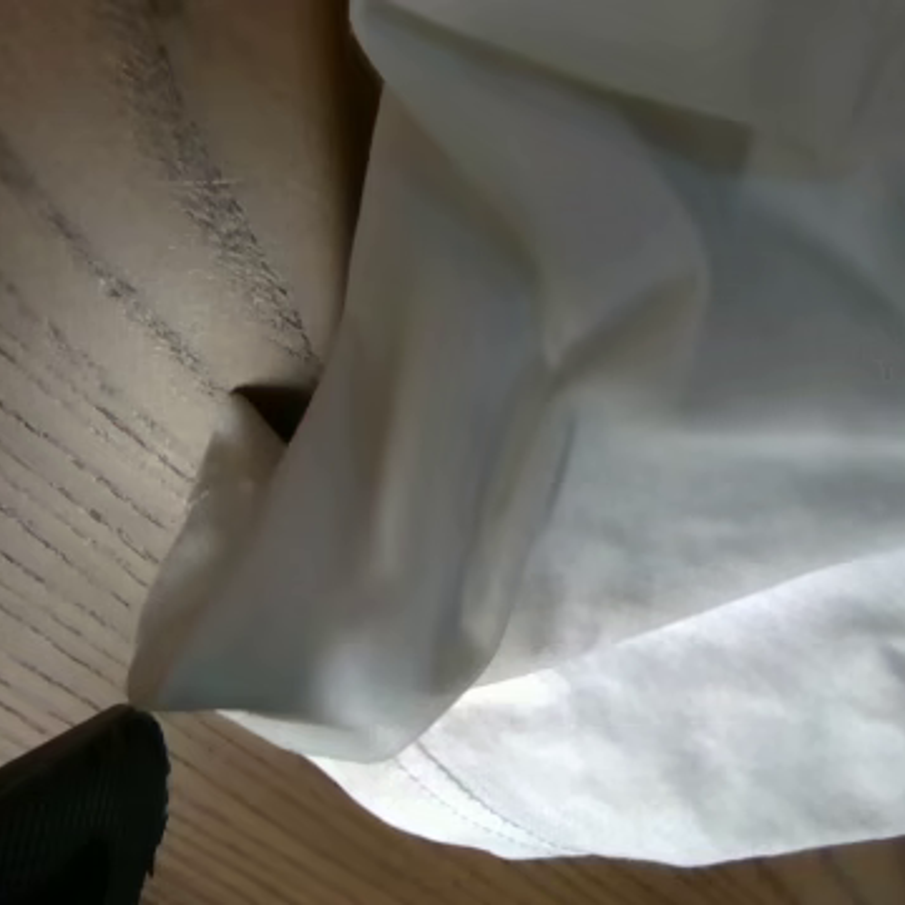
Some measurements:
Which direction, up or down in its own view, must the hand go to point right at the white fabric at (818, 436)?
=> up
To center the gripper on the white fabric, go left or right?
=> right
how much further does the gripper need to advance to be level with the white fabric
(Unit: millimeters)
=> 48
